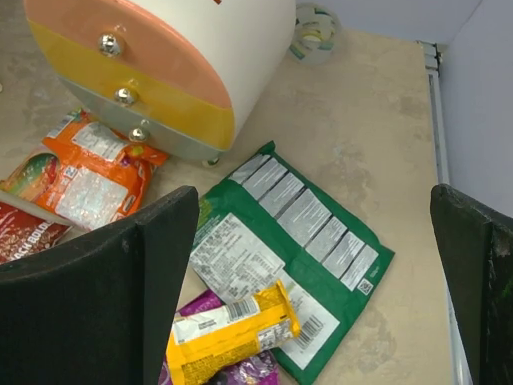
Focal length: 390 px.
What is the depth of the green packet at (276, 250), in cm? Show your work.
Actual size: about 23.0 cm
Endpoints: (212, 188), (352, 323)
Size in pixels = sqrt((352 - 212)^2 + (323 - 188)^2) = 194 px
Depth = focal length * actual size / size in pixels = 390 * 23.0 / 194 = 46.2 cm
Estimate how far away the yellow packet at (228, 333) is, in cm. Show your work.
Actual size: about 5.2 cm
Endpoints: (219, 308), (239, 360)
Size in pixels = sqrt((239 - 219)^2 + (360 - 308)^2) = 56 px
Depth = focal length * actual size / size in pixels = 390 * 5.2 / 56 = 36.2 cm
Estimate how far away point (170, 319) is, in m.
0.12
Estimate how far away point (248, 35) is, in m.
0.38
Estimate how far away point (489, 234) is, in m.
0.10
